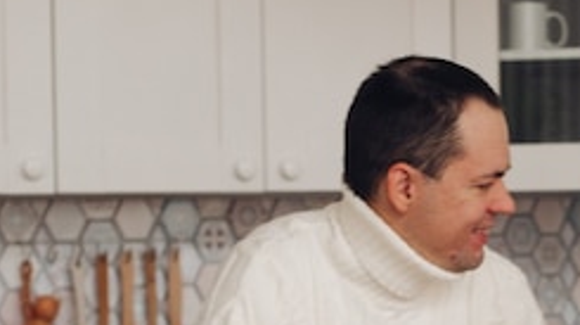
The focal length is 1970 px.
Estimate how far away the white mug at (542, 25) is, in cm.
379.9
